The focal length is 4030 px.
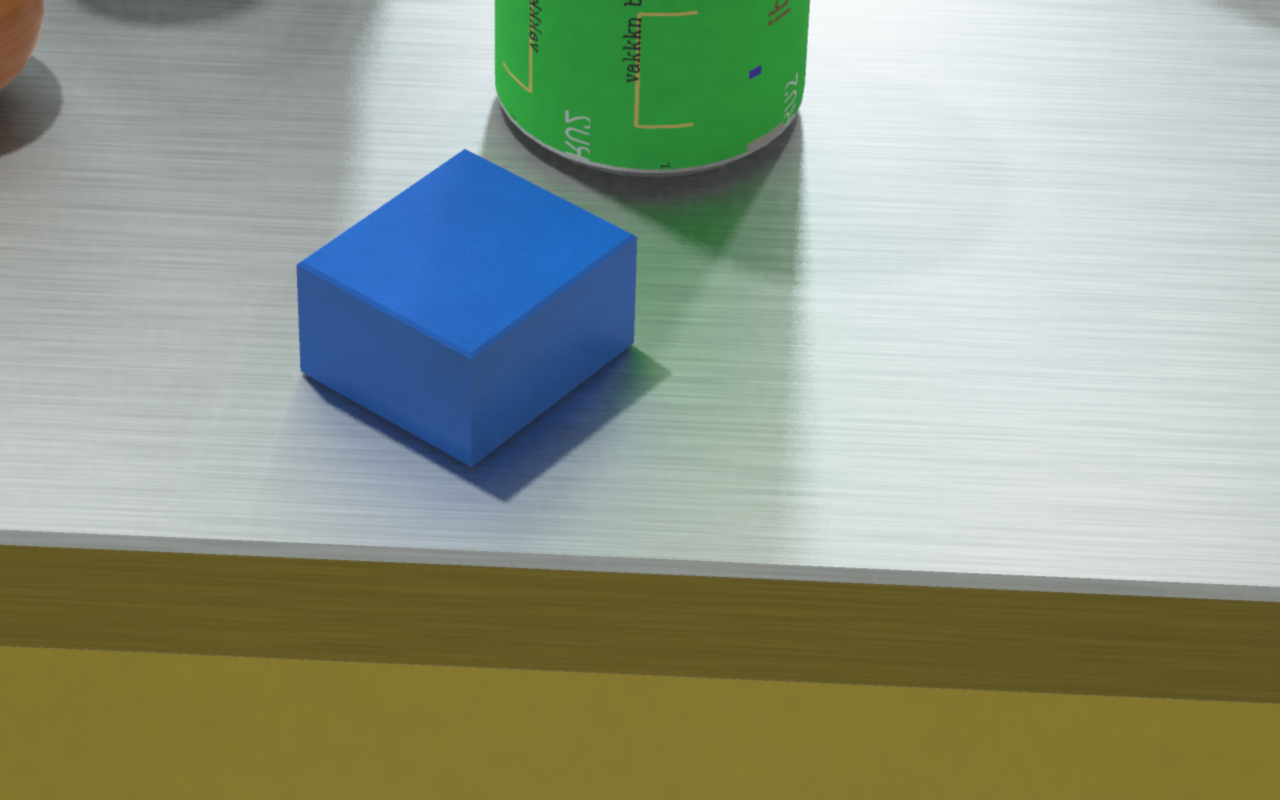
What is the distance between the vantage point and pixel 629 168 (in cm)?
83.2

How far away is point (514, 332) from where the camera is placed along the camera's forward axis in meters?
0.756

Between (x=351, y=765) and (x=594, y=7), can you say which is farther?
(x=351, y=765)

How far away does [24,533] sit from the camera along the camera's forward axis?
2.456ft

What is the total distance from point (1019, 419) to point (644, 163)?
103 millimetres

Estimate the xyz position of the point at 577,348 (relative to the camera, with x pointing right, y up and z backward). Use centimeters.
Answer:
(-1.2, 1.0, -77.7)

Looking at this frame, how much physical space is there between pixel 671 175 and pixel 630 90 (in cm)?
2.5

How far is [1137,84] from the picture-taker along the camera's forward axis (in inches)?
34.16

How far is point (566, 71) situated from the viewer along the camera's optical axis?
822 mm

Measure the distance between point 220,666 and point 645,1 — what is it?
1.153 meters

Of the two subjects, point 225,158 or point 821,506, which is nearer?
point 821,506

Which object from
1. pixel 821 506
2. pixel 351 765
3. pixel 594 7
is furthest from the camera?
pixel 351 765

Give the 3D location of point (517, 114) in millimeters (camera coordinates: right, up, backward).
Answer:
(-26, 60, -841)

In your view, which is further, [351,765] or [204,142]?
[351,765]

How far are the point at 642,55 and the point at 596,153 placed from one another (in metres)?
0.028

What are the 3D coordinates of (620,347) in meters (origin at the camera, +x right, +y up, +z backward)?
(-0.004, 0.010, -0.791)

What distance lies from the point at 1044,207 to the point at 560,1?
110 mm

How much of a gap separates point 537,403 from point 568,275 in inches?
1.04

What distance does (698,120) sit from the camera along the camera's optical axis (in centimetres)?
82.5

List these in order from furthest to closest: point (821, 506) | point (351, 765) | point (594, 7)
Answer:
point (351, 765) → point (594, 7) → point (821, 506)

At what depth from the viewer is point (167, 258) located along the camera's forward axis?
81.3 centimetres

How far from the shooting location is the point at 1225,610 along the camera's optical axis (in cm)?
74.7

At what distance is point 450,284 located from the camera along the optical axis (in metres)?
0.763
